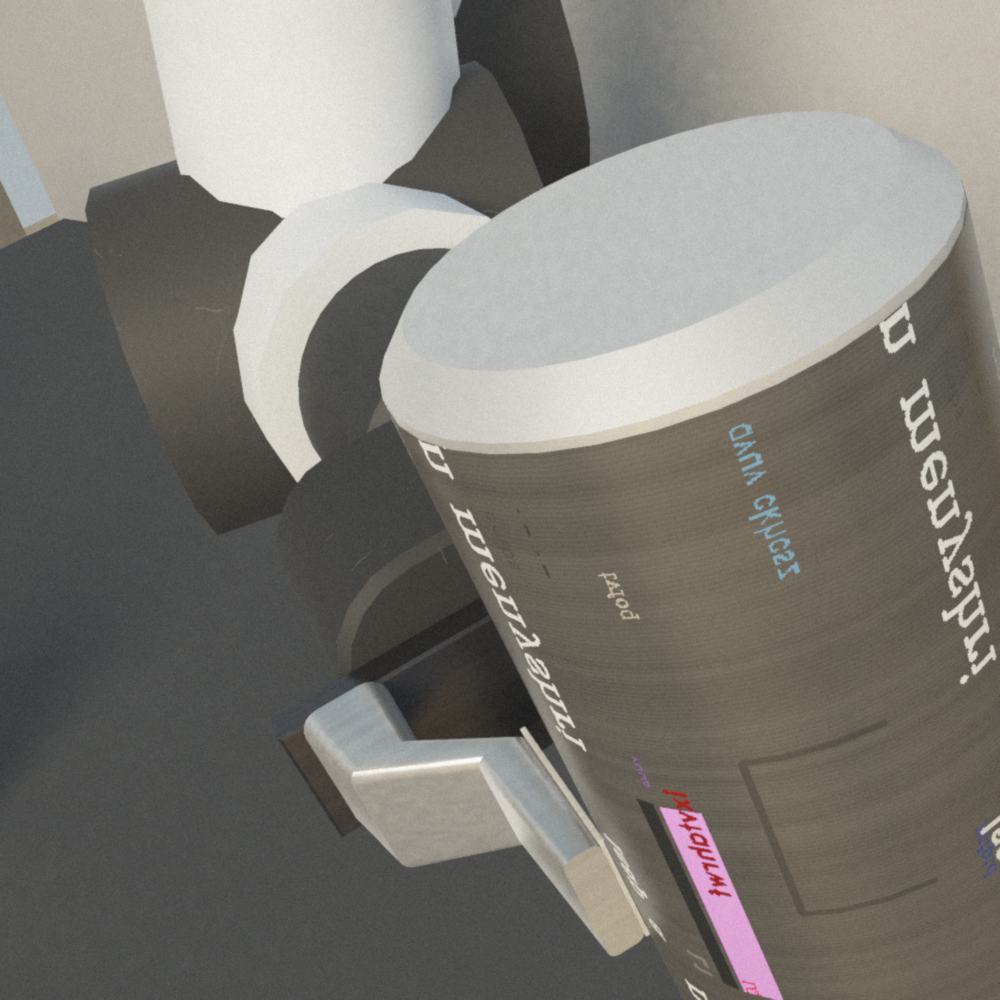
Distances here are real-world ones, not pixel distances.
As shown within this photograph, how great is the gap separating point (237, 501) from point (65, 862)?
185 mm

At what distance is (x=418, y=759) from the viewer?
0.519 ft

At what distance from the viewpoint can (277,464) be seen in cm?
30.6

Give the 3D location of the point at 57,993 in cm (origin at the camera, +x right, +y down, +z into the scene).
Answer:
(-13.1, 14.6, 38.0)

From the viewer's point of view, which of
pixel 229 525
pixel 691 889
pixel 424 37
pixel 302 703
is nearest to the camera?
pixel 691 889

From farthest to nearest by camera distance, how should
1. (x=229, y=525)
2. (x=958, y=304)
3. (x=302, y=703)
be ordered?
(x=229, y=525)
(x=302, y=703)
(x=958, y=304)

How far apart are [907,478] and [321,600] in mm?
106

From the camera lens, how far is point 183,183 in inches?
11.89

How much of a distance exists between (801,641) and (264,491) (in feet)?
0.74

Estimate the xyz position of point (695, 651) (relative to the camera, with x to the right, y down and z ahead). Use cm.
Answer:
(1.6, 1.2, 10.4)

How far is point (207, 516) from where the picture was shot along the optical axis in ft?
1.03

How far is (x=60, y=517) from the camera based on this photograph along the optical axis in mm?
648

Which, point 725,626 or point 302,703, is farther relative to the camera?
point 302,703

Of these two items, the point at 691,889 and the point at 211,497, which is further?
the point at 211,497

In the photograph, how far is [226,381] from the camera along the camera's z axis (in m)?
0.29

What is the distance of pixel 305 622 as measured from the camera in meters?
0.51

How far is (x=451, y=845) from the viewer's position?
0.17m

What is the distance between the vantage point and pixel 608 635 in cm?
10.6

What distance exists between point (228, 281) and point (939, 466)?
0.713 ft

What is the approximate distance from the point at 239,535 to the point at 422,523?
41.7 cm

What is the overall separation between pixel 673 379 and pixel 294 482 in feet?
0.76

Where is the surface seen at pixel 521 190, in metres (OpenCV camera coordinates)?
(0.005, -0.071, 0.294)
